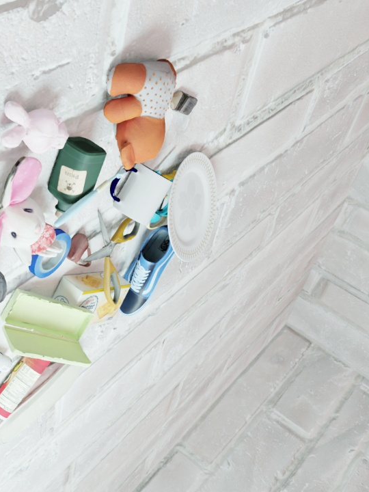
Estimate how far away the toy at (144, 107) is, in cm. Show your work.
Edges: (151, 60), (126, 169)
Real size ≈ 18.5 cm
Size in pixels = √((151 − 126)² + (169 − 60)²) = 112 px
Focal length ≈ 630 px
Distance from the camera = focal length × real size / size in pixels = 630 × 18.5 / 112 = 104.1 cm
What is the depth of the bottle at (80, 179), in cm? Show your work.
Edges: (87, 138), (59, 213)
Real size ≈ 12.8 cm
Size in pixels = √((87 − 59)² + (213 − 138)²) = 80 px
Distance from the camera = focal length × real size / size in pixels = 630 × 12.8 / 80 = 100.8 cm
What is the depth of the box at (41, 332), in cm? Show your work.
Edges: (1, 316), (84, 331)
Real size ≈ 15.6 cm
Size in pixels = √((84 − 1)² + (331 − 316)²) = 84 px
Distance from the camera = focal length × real size / size in pixels = 630 × 15.6 / 84 = 117.0 cm
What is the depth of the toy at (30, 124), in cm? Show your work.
Edges: (5, 115), (66, 127)
Real size ≈ 8.7 cm
Size in pixels = √((66 − 5)² + (127 − 115)²) = 62 px
Distance from the camera = focal length × real size / size in pixels = 630 × 8.7 / 62 = 88.4 cm
